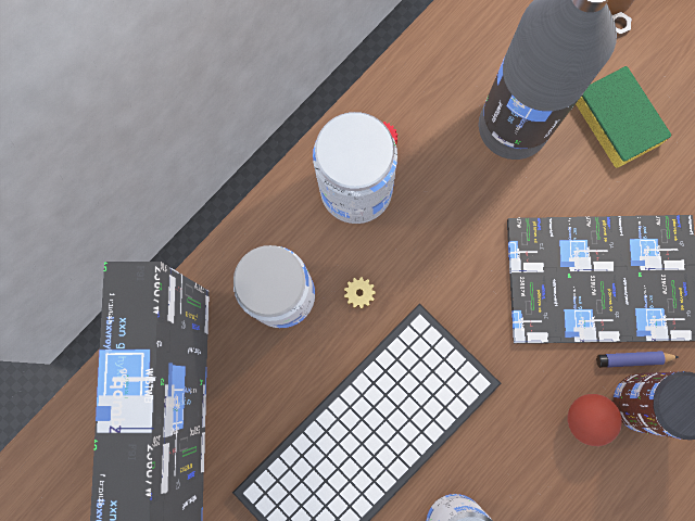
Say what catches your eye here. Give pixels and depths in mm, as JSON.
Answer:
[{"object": "jar", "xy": [274, 287], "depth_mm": 724}, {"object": "can", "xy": [658, 403], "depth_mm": 692}, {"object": "marker", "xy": [633, 359], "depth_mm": 805}]

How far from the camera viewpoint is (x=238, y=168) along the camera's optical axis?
1850 mm

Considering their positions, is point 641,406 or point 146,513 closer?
point 146,513

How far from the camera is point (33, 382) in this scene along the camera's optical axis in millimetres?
1769

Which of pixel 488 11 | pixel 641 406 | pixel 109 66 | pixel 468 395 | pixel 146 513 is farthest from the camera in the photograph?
pixel 109 66

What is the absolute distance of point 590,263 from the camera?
0.830 metres

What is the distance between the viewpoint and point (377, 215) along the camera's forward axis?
841 mm

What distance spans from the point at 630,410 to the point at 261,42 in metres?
1.031

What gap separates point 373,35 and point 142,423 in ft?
4.969

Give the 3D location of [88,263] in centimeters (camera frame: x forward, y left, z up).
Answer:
(153.6, 56.2, -0.6)

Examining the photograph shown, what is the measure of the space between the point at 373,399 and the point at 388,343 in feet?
0.218

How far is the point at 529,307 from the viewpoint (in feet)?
2.699

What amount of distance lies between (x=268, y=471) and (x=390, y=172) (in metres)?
0.360

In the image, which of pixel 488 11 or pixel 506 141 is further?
pixel 488 11

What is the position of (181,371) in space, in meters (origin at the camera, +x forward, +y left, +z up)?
(0.715, 0.167, -0.112)

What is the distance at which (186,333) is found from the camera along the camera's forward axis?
73.3cm

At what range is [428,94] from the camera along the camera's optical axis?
34.70 inches

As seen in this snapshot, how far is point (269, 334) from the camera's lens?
0.834 meters
